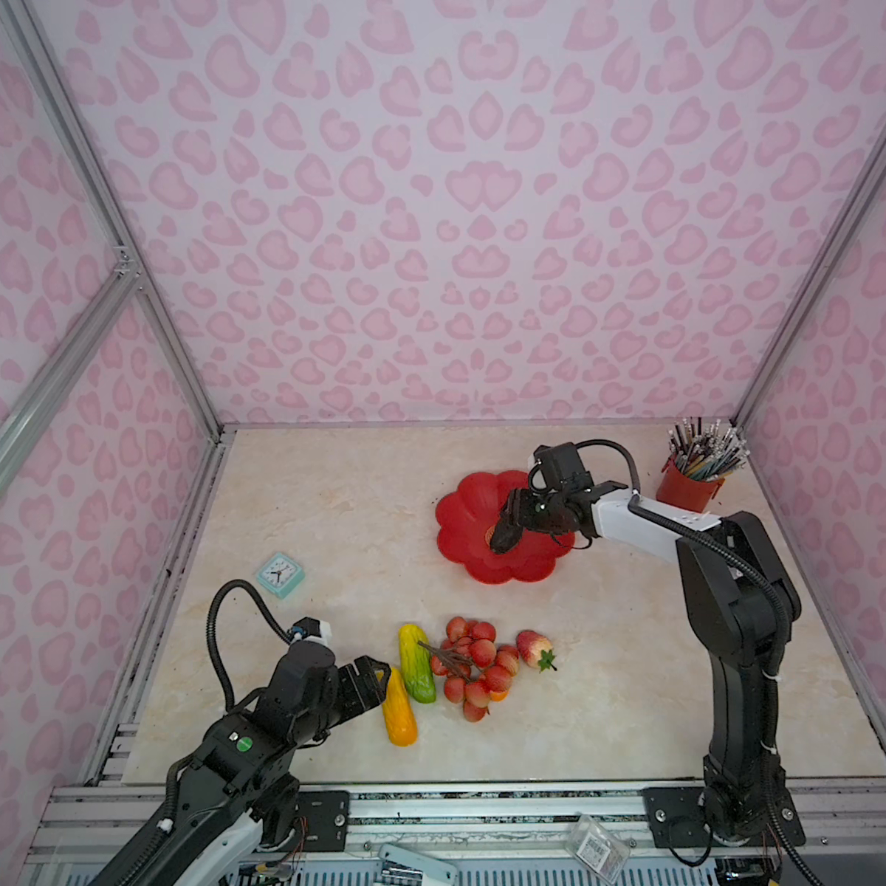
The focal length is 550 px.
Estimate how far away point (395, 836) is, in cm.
73.7
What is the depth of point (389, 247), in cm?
97.0
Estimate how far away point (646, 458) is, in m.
1.186
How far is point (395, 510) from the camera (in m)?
1.090
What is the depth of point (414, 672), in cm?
84.3
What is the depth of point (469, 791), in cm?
78.2
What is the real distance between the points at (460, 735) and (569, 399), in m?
0.732
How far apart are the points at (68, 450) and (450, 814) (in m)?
0.765
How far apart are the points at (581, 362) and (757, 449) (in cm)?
45.6
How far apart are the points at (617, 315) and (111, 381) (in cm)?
91.9
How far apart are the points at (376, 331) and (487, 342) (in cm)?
22.2
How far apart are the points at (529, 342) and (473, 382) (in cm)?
14.6
